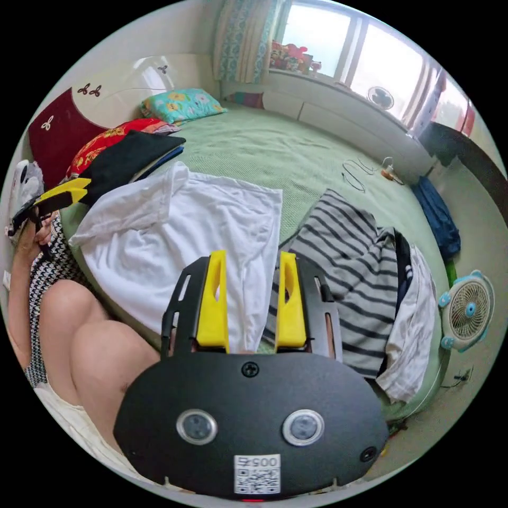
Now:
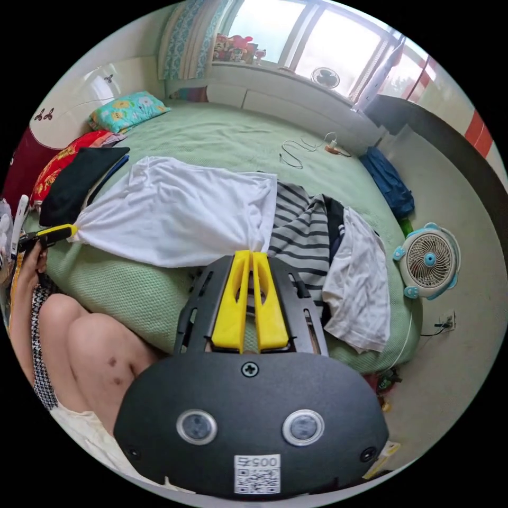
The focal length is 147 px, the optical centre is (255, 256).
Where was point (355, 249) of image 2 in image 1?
[420, 296]
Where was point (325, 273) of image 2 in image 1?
[392, 321]
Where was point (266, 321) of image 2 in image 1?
moved
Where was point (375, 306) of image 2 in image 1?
[419, 357]
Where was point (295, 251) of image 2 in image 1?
[365, 291]
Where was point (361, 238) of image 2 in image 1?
[424, 283]
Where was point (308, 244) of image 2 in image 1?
[378, 284]
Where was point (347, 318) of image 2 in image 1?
[398, 371]
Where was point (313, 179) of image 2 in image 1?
[376, 206]
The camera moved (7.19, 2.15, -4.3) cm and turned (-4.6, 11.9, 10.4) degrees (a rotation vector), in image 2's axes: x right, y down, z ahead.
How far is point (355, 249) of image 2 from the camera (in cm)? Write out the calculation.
In image 1: (420, 296)
Lens distortion: too large to triangulate
Estimated depth: about 28.3 cm
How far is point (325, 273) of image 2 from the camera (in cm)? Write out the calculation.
In image 1: (392, 321)
Lens distortion: too large to triangulate
Estimated depth: about 27.4 cm
